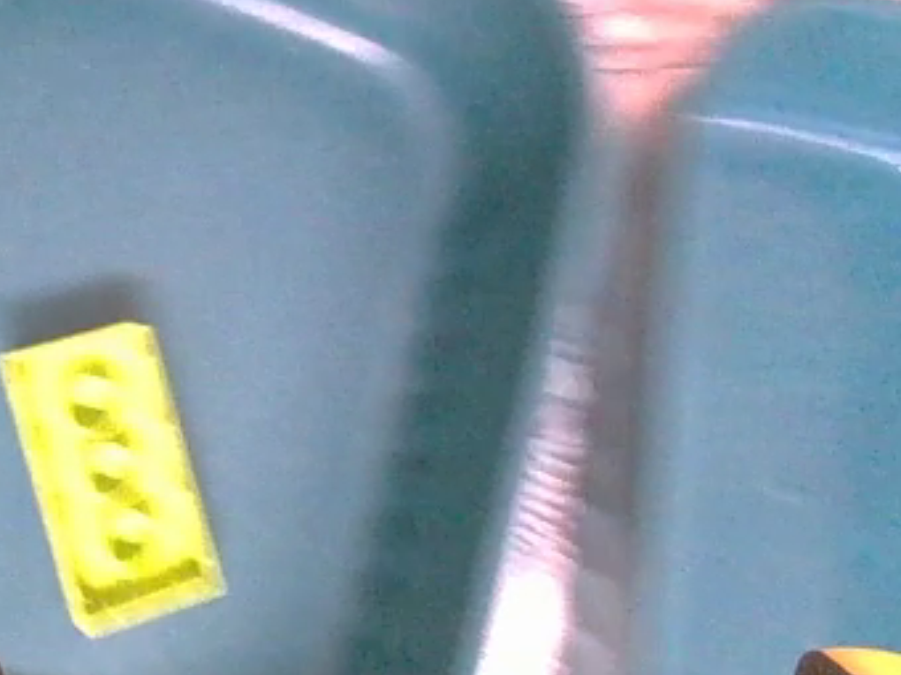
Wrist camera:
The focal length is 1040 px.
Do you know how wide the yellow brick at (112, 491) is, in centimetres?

3.4 centimetres

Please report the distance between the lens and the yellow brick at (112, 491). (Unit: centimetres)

23.5 centimetres

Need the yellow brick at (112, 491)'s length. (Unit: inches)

2.6 inches

